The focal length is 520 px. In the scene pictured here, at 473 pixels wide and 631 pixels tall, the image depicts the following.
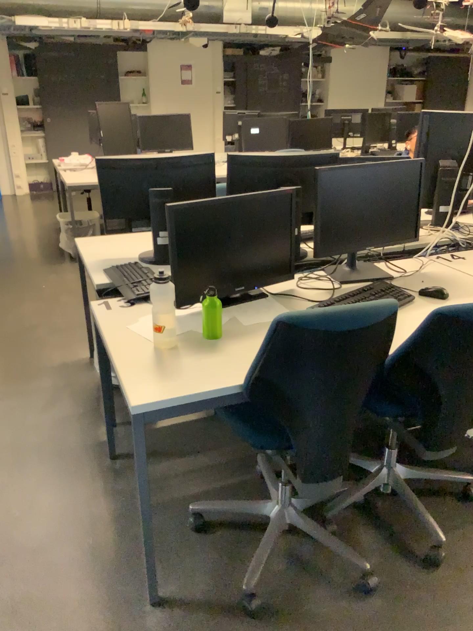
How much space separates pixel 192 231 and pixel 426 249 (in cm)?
132

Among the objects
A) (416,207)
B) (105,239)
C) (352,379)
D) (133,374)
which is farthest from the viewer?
(105,239)

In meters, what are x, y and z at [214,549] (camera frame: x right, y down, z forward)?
(-0.07, 0.84, 1.83)

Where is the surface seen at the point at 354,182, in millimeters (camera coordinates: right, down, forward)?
(492, -520, 2162)

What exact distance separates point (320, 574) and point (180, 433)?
928mm

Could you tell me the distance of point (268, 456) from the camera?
6.73 feet

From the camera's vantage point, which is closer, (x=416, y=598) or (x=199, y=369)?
(x=199, y=369)

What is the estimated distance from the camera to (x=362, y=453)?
2.27 metres

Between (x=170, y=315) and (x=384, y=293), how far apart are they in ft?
3.01

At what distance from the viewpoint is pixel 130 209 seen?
247 centimetres

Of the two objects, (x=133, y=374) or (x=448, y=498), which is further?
(x=448, y=498)

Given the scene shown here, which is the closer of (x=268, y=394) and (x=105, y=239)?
(x=268, y=394)

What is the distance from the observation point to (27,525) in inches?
76.4

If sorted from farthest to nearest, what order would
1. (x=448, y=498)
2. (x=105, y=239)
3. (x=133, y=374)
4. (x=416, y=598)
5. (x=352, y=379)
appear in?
1. (x=105, y=239)
2. (x=448, y=498)
3. (x=416, y=598)
4. (x=133, y=374)
5. (x=352, y=379)

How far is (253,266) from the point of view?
6.77 feet

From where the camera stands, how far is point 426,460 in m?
1.90

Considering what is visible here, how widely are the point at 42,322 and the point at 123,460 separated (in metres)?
1.70

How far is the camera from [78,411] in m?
2.62

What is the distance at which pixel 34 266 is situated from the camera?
4781 mm

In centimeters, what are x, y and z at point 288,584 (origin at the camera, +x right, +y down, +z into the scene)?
(17, 90, 171)

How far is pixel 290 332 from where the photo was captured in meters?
1.29

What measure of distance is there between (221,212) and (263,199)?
0.20 metres

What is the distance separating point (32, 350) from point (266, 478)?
193 centimetres
